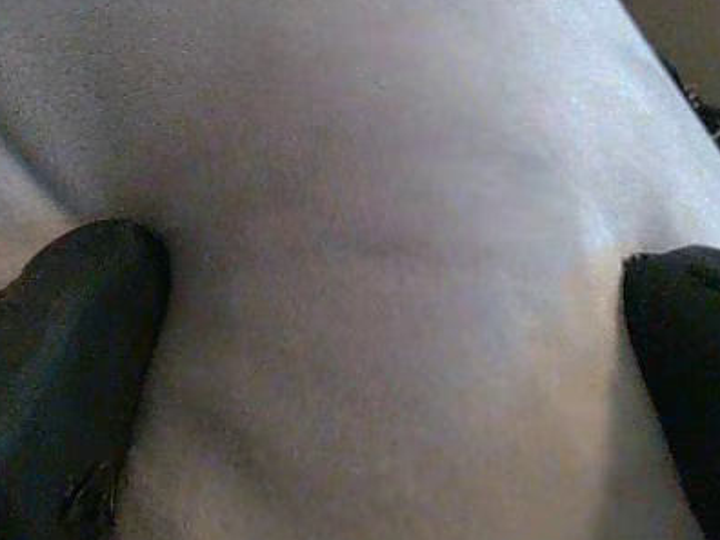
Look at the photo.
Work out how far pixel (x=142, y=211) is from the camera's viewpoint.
Maybe 9.9 centimeters.
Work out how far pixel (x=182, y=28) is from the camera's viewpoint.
Maybe 9.4 centimeters.
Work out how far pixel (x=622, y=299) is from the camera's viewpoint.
Maybe 9.7 centimeters.
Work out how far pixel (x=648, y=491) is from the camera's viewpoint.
Maybe 8.6 centimeters.
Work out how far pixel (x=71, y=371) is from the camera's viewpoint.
Maybe 7.1 centimeters.
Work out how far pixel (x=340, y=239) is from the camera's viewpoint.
Maybe 9.1 centimeters.
